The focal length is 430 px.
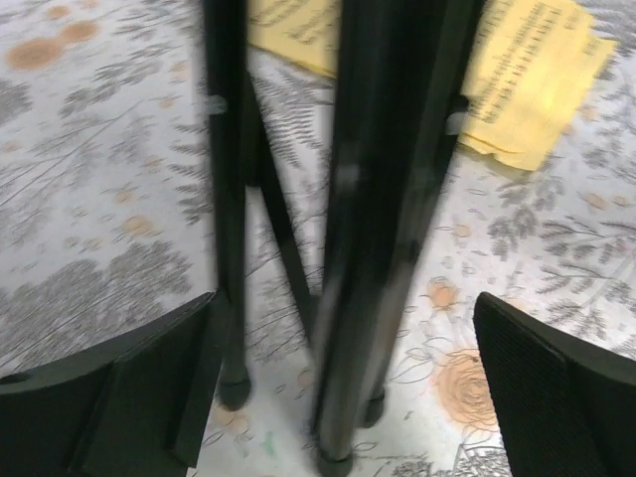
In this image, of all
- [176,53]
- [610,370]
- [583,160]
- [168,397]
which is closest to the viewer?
[610,370]

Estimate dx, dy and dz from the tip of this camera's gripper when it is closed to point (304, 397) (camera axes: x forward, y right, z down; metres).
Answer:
(0.069, -0.017, 0.061)

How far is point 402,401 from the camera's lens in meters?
0.214

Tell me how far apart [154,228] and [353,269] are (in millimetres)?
200

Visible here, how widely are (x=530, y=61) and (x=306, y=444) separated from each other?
0.341m

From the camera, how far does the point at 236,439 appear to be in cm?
20.8

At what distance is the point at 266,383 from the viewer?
0.728 feet

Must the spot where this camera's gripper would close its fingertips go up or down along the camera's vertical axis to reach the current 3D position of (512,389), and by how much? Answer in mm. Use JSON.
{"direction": "down", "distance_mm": 19}

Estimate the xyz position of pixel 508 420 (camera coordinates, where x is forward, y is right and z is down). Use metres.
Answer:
(0.110, 0.051, 0.049)

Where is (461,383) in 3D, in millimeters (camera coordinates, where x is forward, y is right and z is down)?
(218, 76, 76)

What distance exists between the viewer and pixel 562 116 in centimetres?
31.5

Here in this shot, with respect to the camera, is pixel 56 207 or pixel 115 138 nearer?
pixel 56 207

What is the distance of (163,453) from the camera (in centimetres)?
10.3

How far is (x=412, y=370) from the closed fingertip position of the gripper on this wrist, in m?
0.097

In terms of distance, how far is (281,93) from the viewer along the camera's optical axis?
335mm

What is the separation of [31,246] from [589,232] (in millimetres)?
348

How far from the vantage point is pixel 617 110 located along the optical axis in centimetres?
32.1

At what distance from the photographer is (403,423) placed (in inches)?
8.21

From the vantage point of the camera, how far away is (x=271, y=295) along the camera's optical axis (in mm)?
247

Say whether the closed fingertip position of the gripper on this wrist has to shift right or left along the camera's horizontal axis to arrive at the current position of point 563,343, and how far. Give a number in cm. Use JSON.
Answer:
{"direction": "right", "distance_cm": 4.4}

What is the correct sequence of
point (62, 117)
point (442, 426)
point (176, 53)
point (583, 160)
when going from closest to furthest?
point (442, 426), point (583, 160), point (62, 117), point (176, 53)

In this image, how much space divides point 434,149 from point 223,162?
0.068 meters

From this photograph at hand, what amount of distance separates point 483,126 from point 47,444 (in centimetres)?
31.3

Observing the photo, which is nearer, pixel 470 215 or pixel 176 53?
pixel 470 215

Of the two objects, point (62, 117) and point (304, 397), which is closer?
point (304, 397)

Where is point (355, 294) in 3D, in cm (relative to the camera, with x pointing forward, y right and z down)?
(11.1, 1.0, 1.5)

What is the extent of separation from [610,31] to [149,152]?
0.418 meters
